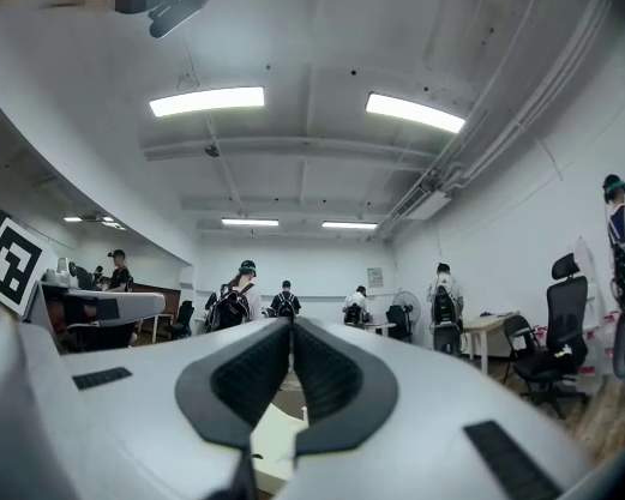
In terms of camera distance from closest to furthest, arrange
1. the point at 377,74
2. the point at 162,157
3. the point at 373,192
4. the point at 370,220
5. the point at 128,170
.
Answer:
the point at 377,74, the point at 128,170, the point at 162,157, the point at 373,192, the point at 370,220

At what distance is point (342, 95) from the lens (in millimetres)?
1957

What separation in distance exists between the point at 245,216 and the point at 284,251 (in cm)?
155.2

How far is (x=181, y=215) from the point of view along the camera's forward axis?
3.712 metres

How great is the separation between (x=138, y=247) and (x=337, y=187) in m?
6.096

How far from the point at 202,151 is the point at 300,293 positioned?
3911mm

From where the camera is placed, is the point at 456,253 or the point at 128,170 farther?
the point at 456,253

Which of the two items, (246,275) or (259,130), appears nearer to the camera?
(246,275)

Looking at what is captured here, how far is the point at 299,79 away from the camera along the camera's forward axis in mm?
1726

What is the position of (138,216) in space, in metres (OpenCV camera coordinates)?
(-3.081, -0.530, 2.348)

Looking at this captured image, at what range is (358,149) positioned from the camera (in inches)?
107.41

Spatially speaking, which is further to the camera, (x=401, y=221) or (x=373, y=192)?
(x=401, y=221)

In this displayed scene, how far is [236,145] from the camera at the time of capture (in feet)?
8.174

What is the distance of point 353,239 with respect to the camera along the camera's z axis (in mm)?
5307

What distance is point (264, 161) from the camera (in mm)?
2907

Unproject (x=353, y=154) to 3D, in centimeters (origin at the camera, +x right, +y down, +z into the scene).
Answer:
(70.0, -156.0, 272.1)

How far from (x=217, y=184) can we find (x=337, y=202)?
2.713 metres

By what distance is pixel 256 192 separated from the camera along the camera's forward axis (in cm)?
369.3

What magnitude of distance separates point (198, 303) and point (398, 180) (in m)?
5.691

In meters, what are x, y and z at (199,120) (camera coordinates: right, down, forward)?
(-1.669, -1.934, 1.999)

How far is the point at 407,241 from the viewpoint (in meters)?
4.673

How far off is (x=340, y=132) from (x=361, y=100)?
2.002 feet

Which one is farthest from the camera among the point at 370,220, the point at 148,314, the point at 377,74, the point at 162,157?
the point at 370,220
